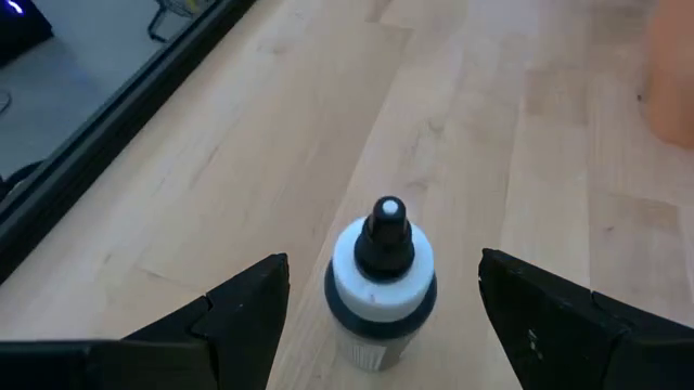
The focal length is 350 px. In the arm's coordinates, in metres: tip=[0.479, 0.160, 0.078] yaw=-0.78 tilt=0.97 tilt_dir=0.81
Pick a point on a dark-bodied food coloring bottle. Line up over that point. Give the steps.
Dark-bodied food coloring bottle: at (382, 270)
Spot straight below the gripper: (382, 260)
Offset right in the picture ≈ -0.001 m
Offset up in the picture ≈ -0.010 m
Picture right, in the arm's axes = (cos(yaw), sin(yaw)) = (cos(-0.78), sin(-0.78)) = (0.711, -0.703)
Picture up, in the arm's axes = (-sin(yaw), cos(yaw)) = (0.703, 0.711)
Move = offset right × picture right + offset up × picture up = -0.001 × (0.711, -0.703) + (-0.010) × (0.703, 0.711) = (-0.008, -0.006) m
Goal = tip + move = (0.479, 0.160) + (-0.008, -0.006) = (0.471, 0.154) m
Distance to move = √((-0.008)² + (-0.006)²) = 0.010 m
Lined up before the move (within 0.02 m)? 0.010 < 0.02, so yes
